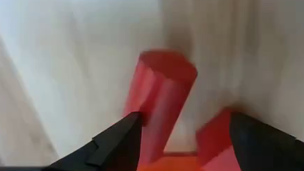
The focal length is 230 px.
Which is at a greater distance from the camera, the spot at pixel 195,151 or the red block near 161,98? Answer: the spot at pixel 195,151
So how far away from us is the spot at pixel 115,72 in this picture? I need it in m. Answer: 0.135 m
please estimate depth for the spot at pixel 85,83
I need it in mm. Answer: 140 mm
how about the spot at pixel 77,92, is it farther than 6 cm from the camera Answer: yes
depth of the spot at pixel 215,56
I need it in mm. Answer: 127 mm
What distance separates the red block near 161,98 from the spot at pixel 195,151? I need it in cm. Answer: 7.7 cm
